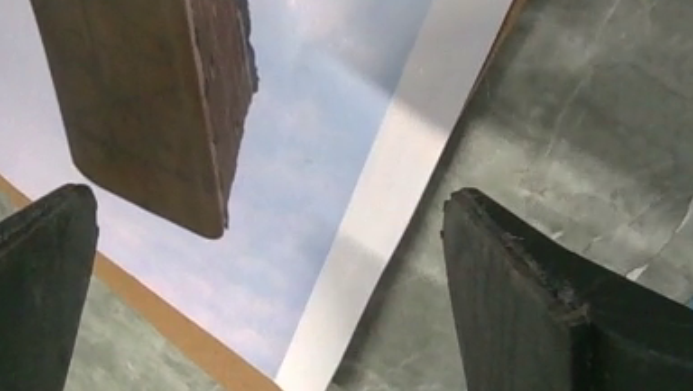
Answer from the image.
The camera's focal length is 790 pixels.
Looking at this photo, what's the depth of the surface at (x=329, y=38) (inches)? 7.3 inches
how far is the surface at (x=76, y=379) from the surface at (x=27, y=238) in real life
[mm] 206 millimeters
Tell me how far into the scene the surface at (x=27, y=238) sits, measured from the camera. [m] 0.111 meters
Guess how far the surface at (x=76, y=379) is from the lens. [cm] 29.9 centimeters
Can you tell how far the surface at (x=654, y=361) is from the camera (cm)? 6.7 centimeters
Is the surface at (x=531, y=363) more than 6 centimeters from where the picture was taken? yep
